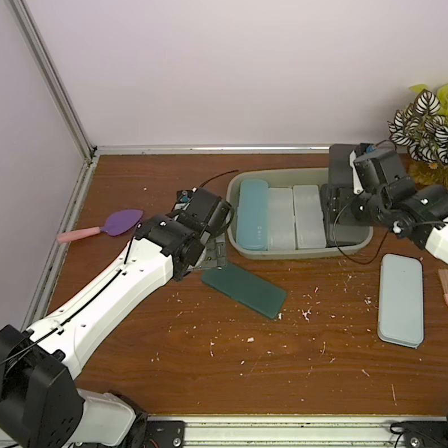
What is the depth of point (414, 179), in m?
1.14
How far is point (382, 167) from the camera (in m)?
0.59
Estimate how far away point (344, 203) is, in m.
0.74
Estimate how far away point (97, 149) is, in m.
1.28
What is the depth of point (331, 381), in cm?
82.0
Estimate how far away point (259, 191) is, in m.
1.09
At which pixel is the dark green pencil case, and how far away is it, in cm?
(253, 291), 93.5 cm
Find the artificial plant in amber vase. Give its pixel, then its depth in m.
(443, 132), 0.893 m
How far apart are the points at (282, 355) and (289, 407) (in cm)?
9.8
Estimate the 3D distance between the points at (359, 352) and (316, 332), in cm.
9.6
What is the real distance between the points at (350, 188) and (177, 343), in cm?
50.0
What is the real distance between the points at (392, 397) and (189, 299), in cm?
46.8
